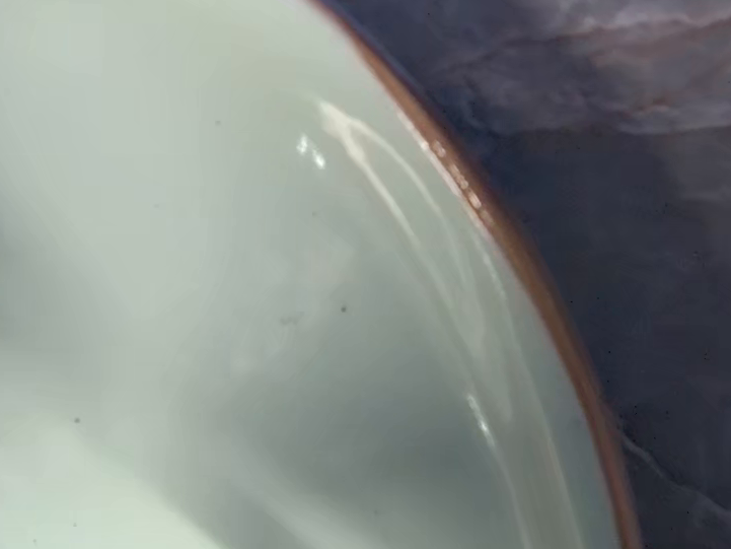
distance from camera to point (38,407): 127 millimetres.
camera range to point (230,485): 113 millimetres.
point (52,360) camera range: 123 millimetres.
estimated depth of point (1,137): 110 millimetres.
